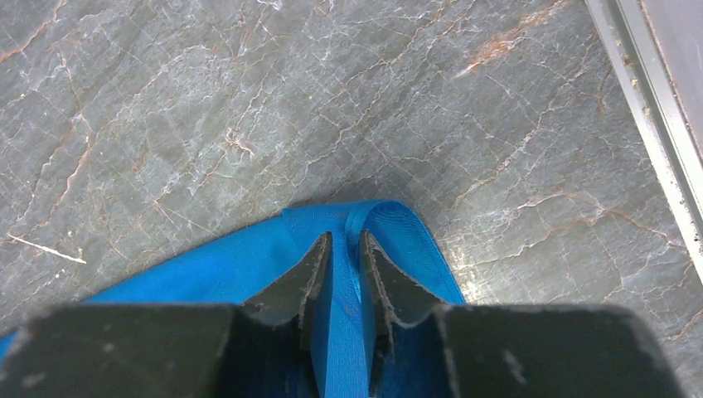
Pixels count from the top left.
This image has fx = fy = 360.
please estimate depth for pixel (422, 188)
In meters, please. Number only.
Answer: 0.201
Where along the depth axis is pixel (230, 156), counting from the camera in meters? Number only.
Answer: 0.222
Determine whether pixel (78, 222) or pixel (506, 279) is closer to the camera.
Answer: pixel (506, 279)
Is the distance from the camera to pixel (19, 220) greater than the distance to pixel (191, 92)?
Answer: yes
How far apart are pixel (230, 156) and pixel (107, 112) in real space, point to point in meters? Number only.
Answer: 0.094
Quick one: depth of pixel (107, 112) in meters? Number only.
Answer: 0.236
